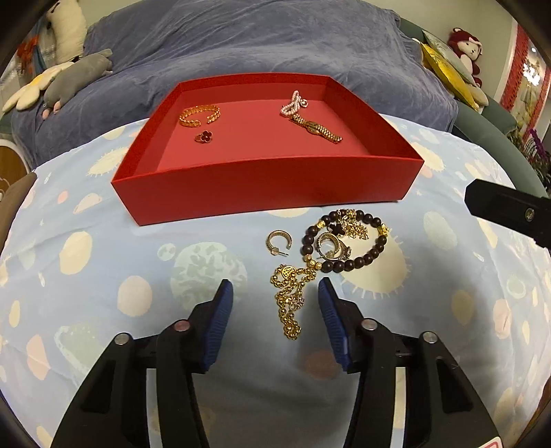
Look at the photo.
Point 317,60 has a depth from the camera of 59cm.
Comparing how far point 393,343 and point 357,213 are from the camera, the farther is point 357,213.
Seen from the camera, point 245,273 lies at a depth of 13cm.
Point 248,103 appears at a camera distance of 29cm.
